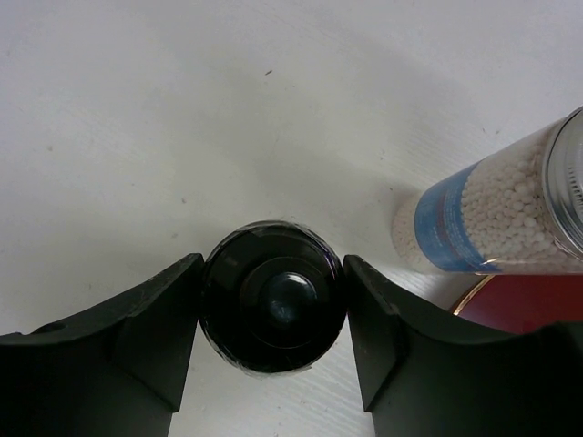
* **closer to camera (pixel 210,330 vs pixel 35,217):** pixel 210,330
* **pixel 338,161–pixel 69,50 distance:** 0.209 m
* **pixel 38,47 depth value:** 0.251 m
